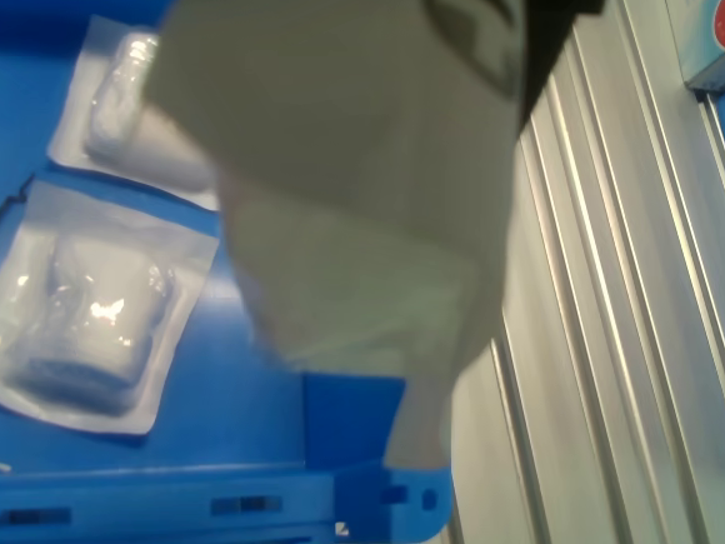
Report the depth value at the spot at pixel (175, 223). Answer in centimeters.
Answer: 31.4
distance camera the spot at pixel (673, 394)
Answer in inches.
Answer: 14.8
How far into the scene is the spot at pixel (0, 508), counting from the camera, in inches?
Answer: 8.2
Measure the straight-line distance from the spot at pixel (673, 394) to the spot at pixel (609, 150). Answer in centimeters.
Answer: 13.2
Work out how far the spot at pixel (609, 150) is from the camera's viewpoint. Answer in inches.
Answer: 16.2
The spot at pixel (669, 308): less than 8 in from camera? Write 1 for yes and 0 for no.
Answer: 0
